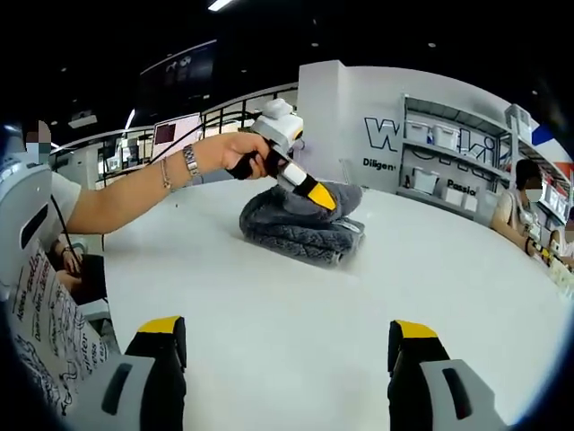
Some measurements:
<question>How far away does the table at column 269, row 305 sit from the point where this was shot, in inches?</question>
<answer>7.4</answer>
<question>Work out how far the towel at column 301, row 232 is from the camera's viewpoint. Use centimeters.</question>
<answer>27.8</answer>
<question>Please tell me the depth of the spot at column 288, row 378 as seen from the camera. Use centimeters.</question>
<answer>11.2</answer>
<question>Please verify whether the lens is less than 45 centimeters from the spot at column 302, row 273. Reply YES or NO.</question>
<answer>YES.</answer>
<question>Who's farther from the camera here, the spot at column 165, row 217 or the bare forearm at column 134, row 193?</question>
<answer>spot at column 165, row 217</answer>
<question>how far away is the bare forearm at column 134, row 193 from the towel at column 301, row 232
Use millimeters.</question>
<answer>274</answer>
